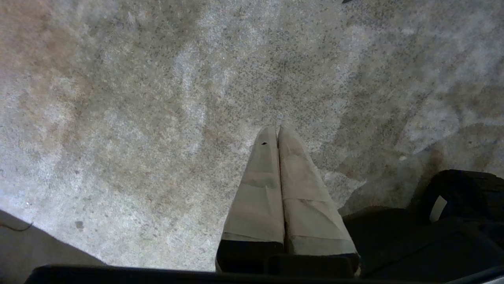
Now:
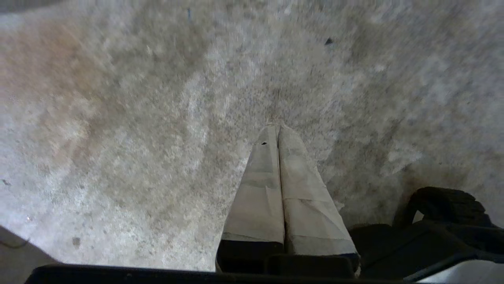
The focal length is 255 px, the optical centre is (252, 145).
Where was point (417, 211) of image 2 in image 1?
[439, 197]
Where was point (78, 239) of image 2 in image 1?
[80, 222]
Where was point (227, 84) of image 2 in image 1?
[225, 56]
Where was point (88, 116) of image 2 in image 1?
[72, 96]
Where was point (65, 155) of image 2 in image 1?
[54, 140]
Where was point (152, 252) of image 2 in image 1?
[156, 235]
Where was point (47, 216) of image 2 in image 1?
[46, 201]
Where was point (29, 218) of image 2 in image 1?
[28, 203]
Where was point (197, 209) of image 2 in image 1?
[199, 193]
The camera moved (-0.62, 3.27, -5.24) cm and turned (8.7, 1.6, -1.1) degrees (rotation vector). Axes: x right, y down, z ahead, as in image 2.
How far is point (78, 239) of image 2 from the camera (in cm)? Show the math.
In image 1: (80, 222)
Lens distortion: small
Corrected for the turn = (80, 222) rotated by (-8.7, -1.6, 1.1) degrees = (57, 265)
Shift in y = 265 - 239 = 26 px
Pixels from centre = 265 - 145 = 120 px
Depth = (focal length * move down - pixels from centre * move ahead) / shift = (255 * 3.27 - 120 * (-5.24)) / 26 = (833.85 - (-628.8)) / 26 = 1462.65 / 26 = 56.3 cm
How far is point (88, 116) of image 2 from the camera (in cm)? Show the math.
In image 1: (72, 96)
Lens distortion: small
Corrected for the turn = (72, 96) rotated by (-8.7, -1.6, 1.1) degrees = (65, 131)
Shift in x = 65 - 88 = -23 px
Pixels from centre = 65 - 252 = -187 px
Depth = (focal length * move right - pixels from centre * move ahead) / shift = (255 * (-0.62) - (-187) * (-5.24)) / (-23) = (-158.1 - 979.88) / (-23) = -1137.98 / (-23) = 49.5 cm
